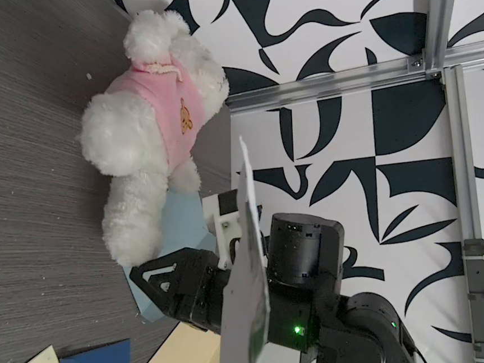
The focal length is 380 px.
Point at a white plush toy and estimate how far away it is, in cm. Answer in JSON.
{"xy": [143, 119], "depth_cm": 36.9}
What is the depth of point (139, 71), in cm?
41.0
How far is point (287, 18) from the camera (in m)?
0.595
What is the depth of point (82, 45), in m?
0.440
